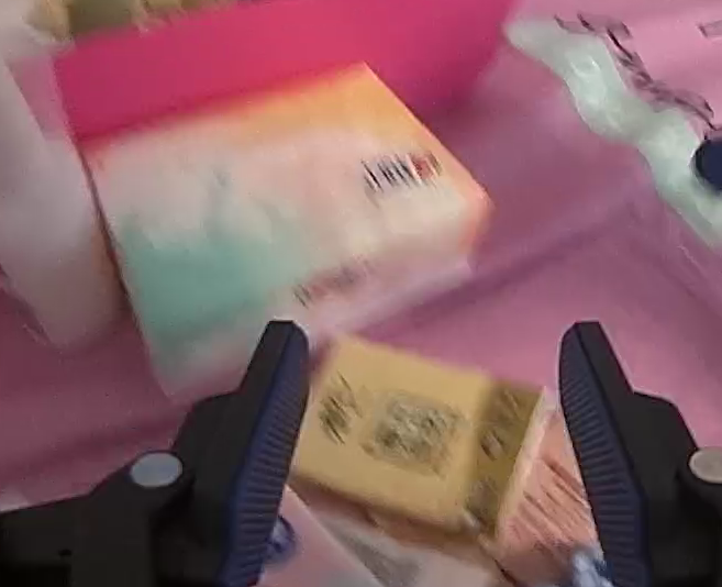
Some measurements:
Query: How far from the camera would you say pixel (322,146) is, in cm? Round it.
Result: 23cm
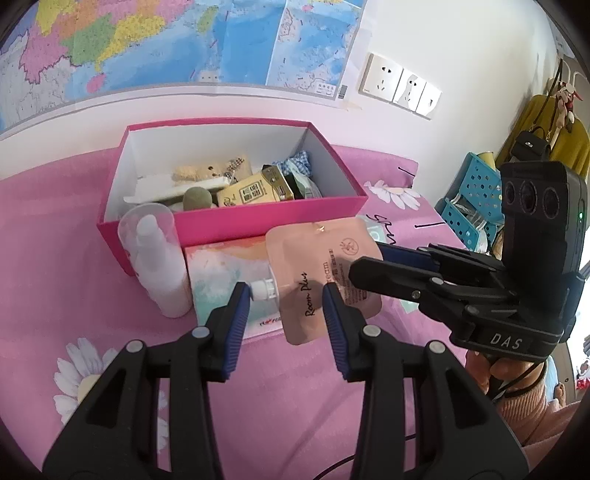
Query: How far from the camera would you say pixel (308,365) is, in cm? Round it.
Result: 20cm
